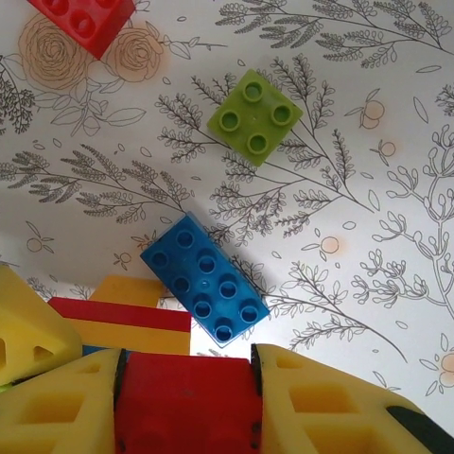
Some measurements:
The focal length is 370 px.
Input: Guess how far the red lego brick located at [94, 23] is from the lens. Report lengths in m. No need to be exact. Answer in a sentence.
Output: The range from the camera to the red lego brick located at [94, 23] is 0.16 metres.
Input: What's the as-the-crow-flies distance from the red lego brick located at [94, 23] to the small green brick located at [255, 117]? Report lengths in m. No need to be exact. Answer in a sentence.
Output: The segment joining the red lego brick located at [94, 23] and the small green brick located at [255, 117] has a length of 0.08 metres.
Input: Figure out the length of the blue brick located at [185, 260]. Report lengths in m. No need to be exact. Answer in a sentence.
Output: The estimated length of the blue brick located at [185, 260] is 0.06 metres.
Input: Teleop here, how wide is the blue brick located at [185, 260] so I can set the jaws? Report lengths in m. No need to be exact. Answer in a sentence.
Output: Measured across, the blue brick located at [185, 260] comes to 0.03 metres.
Input: i need the depth for the small green brick located at [255, 117]
Report lengths in m. No need to be exact. Answer in a sentence.
Output: In camera coordinates, the small green brick located at [255, 117] has a depth of 0.17 metres.
